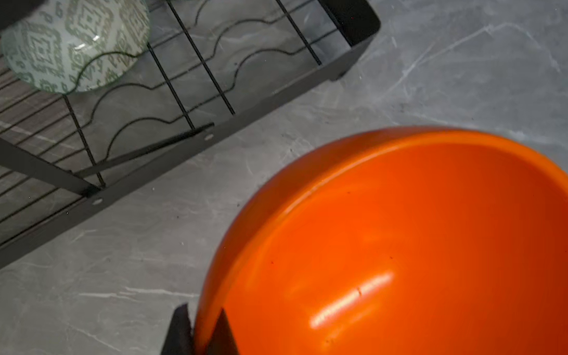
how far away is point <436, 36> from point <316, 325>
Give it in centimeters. 31.8 centimeters
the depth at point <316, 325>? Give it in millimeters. 142 millimeters
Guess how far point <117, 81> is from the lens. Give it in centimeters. 30.6 centimeters
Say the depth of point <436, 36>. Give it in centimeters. 36.9 centimeters
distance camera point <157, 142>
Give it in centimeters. 30.2 centimeters
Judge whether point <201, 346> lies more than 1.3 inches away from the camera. Yes
